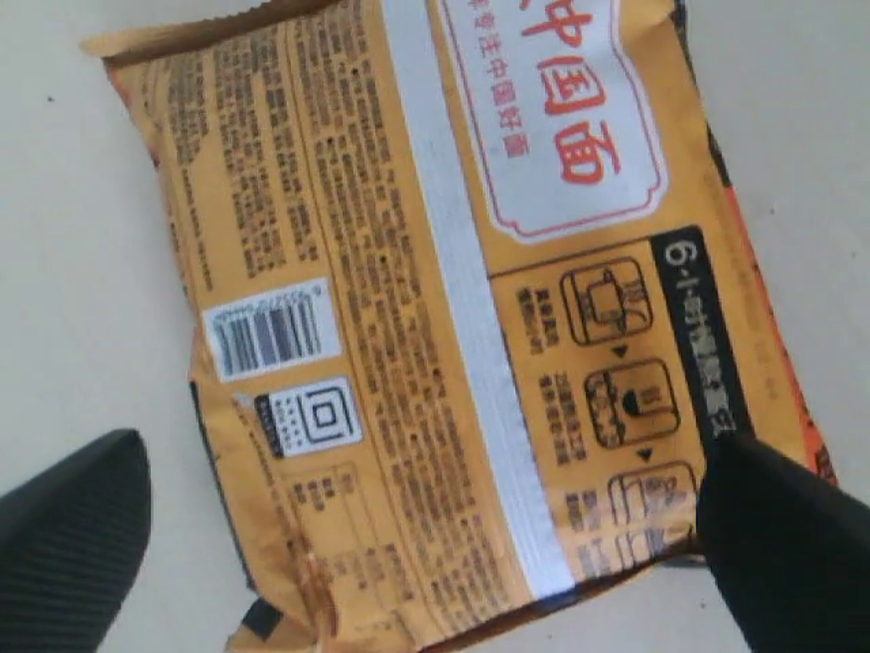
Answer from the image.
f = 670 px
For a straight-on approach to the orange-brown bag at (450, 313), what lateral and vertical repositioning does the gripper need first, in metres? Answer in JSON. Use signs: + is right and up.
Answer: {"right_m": 0.004, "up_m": 0.022}
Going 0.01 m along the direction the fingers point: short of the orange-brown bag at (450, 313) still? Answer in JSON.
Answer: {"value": true}
